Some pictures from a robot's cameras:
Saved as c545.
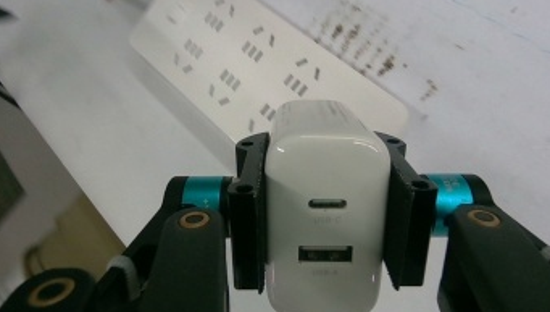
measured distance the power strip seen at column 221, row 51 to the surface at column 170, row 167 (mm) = 104
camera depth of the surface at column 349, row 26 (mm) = 251
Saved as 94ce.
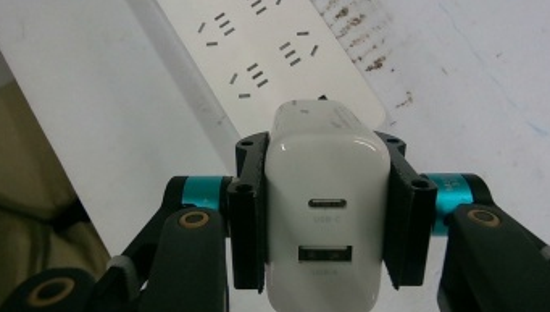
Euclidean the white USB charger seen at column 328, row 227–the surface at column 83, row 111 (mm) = 250
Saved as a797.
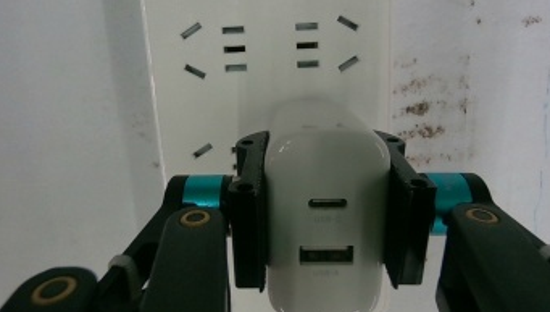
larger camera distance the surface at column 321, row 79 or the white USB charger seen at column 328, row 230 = surface at column 321, row 79
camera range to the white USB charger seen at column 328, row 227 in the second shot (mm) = 85
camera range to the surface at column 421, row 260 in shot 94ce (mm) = 80
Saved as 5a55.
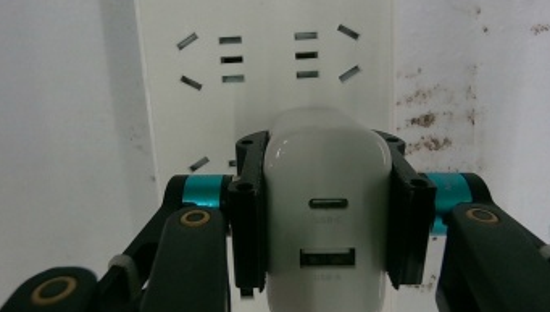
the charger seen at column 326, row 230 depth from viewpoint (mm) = 84
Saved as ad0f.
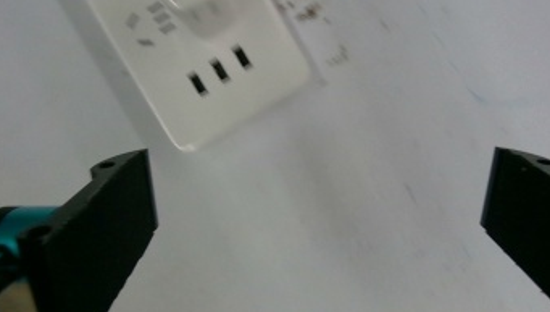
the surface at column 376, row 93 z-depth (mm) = 216
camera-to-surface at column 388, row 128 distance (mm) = 218
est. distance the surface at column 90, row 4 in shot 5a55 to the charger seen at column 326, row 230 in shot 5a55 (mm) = 129
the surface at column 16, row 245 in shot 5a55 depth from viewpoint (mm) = 161
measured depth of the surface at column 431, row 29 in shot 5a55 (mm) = 141
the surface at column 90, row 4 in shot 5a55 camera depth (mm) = 139
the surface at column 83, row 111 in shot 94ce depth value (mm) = 269
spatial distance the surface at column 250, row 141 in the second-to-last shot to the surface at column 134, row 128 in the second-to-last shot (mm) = 61
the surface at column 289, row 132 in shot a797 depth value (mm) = 81
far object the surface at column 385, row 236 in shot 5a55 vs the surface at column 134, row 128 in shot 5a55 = surface at column 134, row 128 in shot 5a55
